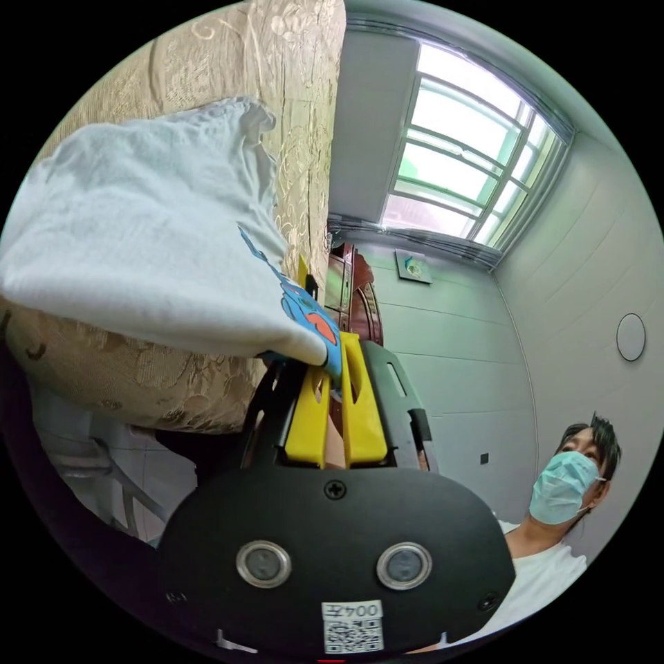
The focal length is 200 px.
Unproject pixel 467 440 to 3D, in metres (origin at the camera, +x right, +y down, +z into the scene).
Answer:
(2.478, 1.863, 2.833)

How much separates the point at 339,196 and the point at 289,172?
12.293 ft

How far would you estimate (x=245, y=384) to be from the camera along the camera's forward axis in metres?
0.701

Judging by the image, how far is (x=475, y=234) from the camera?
13.584 ft

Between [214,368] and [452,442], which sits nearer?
[214,368]

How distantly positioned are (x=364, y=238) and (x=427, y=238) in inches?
66.23

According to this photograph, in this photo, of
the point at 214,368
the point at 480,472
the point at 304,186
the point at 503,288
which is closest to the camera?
the point at 214,368

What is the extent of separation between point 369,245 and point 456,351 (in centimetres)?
328.1

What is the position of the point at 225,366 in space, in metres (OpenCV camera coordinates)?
(-0.328, 0.083, 0.538)

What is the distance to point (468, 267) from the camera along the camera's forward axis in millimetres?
4783

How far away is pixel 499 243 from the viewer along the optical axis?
13.403 ft

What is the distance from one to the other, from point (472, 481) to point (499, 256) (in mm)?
5965

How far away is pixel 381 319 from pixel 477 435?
2986 mm

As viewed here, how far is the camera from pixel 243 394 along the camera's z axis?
2.273 ft

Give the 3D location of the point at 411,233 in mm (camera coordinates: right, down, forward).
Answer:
(1982, -2714, 4376)

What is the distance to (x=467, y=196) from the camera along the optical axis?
10.989ft

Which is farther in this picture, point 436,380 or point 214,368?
point 436,380

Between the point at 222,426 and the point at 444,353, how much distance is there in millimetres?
3925

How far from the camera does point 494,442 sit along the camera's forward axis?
2.782 metres

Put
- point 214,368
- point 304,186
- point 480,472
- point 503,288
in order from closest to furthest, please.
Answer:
point 214,368 < point 304,186 < point 480,472 < point 503,288

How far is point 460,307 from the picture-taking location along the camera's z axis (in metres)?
4.069

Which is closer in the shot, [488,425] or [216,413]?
[216,413]

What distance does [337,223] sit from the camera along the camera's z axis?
4.161 m
